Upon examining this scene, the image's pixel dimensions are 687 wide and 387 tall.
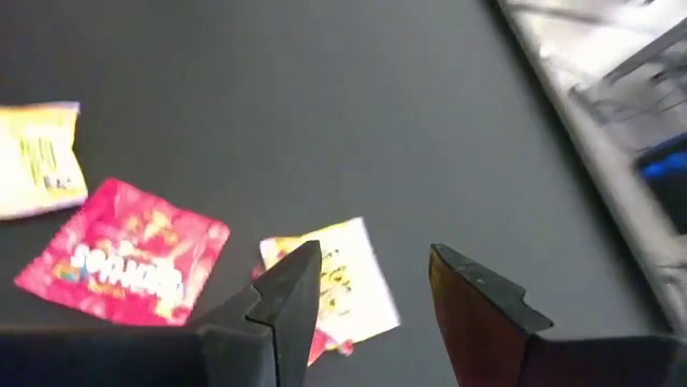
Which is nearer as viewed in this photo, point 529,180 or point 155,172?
point 155,172

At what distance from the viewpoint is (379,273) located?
0.25 m

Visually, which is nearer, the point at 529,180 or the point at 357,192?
the point at 357,192

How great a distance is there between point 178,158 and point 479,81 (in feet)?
1.07

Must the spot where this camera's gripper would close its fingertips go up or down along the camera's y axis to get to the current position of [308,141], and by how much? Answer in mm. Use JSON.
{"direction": "up", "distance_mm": 62}

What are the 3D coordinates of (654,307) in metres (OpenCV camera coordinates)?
(0.305, 0.112, 0.343)

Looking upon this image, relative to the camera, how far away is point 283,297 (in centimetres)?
6.9

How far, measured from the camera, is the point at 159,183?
0.23m

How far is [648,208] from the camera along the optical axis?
189.2cm

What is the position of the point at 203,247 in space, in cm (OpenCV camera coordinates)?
(-9.1, 3.3, 21.9)

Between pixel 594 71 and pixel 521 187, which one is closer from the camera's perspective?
pixel 521 187

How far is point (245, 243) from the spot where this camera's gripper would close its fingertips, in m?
0.15

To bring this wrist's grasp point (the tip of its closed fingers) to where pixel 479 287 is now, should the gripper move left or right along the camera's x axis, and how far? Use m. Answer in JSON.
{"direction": "right", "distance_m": 0.017}

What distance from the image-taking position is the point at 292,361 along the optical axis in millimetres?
72

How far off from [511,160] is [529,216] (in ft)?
0.20

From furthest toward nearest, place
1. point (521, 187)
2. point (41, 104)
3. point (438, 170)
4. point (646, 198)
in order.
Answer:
point (646, 198), point (521, 187), point (438, 170), point (41, 104)

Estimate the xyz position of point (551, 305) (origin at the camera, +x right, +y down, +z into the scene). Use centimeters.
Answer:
(18.0, 9.7, 30.4)

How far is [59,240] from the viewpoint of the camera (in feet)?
0.63

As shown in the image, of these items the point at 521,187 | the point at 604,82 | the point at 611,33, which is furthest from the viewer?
the point at 611,33

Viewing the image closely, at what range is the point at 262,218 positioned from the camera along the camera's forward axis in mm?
243

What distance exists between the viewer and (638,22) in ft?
9.46

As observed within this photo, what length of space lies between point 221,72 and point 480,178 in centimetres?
25.0

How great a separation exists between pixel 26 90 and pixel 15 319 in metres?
0.14

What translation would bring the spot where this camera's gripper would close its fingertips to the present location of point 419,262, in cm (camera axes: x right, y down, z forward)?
(4.6, 3.4, 16.4)

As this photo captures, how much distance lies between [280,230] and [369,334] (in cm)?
9.3

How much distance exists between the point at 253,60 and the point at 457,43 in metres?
0.25

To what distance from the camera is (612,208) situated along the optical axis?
0.37 meters
